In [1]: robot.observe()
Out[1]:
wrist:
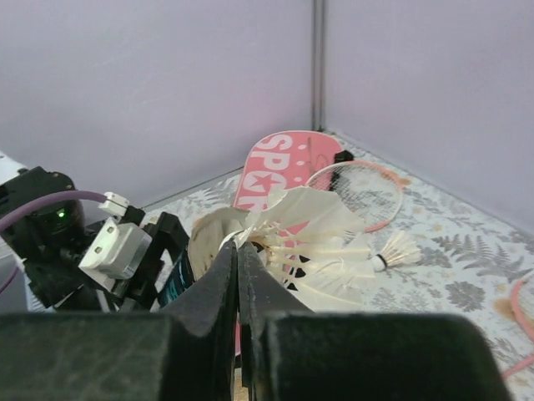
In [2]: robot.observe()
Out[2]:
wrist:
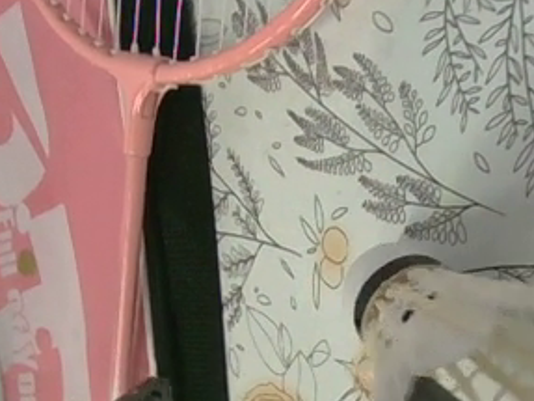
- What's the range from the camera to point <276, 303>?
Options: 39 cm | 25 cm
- 25 cm
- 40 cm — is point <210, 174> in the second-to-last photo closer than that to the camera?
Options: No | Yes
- No
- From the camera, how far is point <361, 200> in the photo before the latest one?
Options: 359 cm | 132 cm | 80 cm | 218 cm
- 80 cm
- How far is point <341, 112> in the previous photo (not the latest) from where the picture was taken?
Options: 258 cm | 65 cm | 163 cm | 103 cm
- 103 cm
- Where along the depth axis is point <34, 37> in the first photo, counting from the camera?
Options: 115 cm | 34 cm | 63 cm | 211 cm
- 63 cm
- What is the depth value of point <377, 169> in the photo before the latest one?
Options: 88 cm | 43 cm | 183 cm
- 88 cm
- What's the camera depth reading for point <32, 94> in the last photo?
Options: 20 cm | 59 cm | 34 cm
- 34 cm
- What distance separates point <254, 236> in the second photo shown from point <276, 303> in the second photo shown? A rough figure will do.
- 2 cm
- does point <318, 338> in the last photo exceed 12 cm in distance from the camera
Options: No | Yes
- Yes
